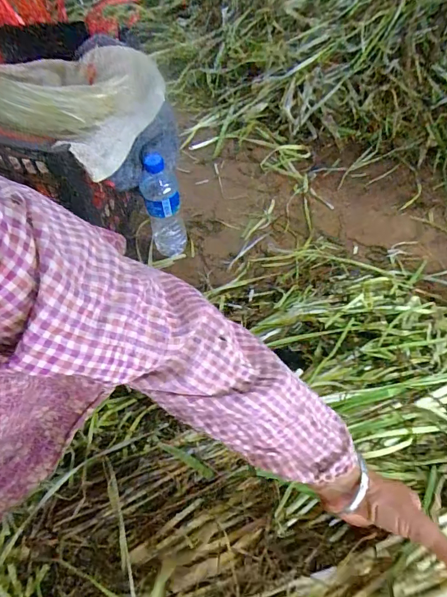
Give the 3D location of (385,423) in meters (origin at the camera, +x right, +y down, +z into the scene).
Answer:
(0.180, 0.140, 0.461)

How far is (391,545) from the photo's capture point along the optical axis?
397 mm

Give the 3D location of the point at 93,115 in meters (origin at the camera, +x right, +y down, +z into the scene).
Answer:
(-0.201, -0.281, 0.625)

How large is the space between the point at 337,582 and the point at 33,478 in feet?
1.10

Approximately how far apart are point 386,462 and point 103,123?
0.59 metres

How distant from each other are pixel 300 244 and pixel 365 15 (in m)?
0.57

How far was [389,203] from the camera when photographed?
0.86 m

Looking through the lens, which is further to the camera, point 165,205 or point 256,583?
point 165,205

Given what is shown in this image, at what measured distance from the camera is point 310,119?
96.4 centimetres

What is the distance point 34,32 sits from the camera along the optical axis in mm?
716

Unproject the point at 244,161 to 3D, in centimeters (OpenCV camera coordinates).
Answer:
(4.8, -31.6, 95.2)

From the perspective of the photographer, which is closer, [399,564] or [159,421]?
[399,564]

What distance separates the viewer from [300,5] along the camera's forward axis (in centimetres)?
97.1

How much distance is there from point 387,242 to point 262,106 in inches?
18.29

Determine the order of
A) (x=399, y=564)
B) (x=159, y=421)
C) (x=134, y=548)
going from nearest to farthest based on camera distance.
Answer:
(x=399, y=564) < (x=134, y=548) < (x=159, y=421)

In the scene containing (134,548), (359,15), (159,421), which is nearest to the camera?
(134,548)

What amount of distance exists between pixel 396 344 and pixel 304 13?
827 millimetres

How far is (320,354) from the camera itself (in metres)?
0.57

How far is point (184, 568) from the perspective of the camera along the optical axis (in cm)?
42.0

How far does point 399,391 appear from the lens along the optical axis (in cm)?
48.6

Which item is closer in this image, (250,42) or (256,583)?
(256,583)

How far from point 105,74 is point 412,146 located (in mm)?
671

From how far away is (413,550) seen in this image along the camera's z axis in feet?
1.26
